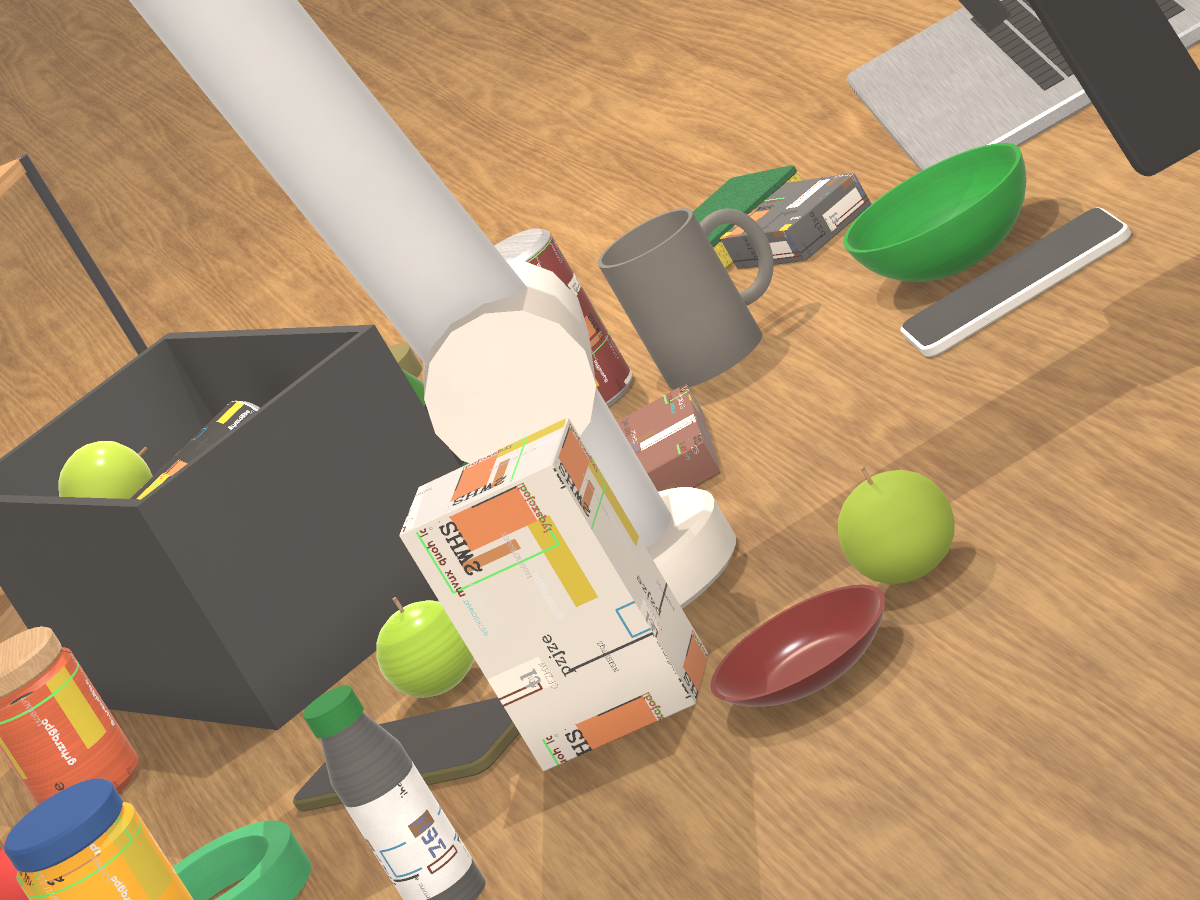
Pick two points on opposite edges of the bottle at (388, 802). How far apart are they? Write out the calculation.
Actual size: about 4.3 cm
Opposite edges: (355, 823), (424, 781)
Size in the image = sqrt((424 - 355)^2 + (823 - 781)^2) = 81 px
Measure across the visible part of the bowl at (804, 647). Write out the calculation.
Actual size: about 10.3 cm
Opposite edges: (720, 698), (884, 600)
Size in the image = sqrt((884 - 720)^2 + (698 - 600)^2) = 191 px
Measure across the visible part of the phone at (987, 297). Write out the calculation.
Actual size: about 15.0 cm
Opposite edges: (912, 343), (1118, 219)
Size in the image = sqrt((1118 - 912)^2 + (343 - 219)^2) = 240 px
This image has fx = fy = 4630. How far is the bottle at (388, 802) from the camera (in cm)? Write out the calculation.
Distance from the camera = focal length * actual size / size in the image = 4630 * 4.3 / 81 = 245.8 cm
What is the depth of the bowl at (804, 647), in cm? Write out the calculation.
Distance from the camera = focal length * actual size / size in the image = 4630 * 10.3 / 191 = 249.7 cm
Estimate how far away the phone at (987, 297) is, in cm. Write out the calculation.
Distance from the camera = focal length * actual size / size in the image = 4630 * 15.0 / 240 = 289.4 cm
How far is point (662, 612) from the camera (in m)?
2.576
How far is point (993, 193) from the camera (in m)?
2.936
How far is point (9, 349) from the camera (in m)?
4.169
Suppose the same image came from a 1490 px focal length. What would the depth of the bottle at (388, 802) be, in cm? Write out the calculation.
Distance from the camera = focal length * actual size / size in the image = 1490 * 4.3 / 81 = 79.1 cm
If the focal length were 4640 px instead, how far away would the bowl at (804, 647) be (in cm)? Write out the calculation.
Distance from the camera = focal length * actual size / size in the image = 4640 * 10.3 / 191 = 250.2 cm
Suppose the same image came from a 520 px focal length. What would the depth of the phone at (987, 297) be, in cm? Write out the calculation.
Distance from the camera = focal length * actual size / size in the image = 520 * 15.0 / 240 = 32.5 cm
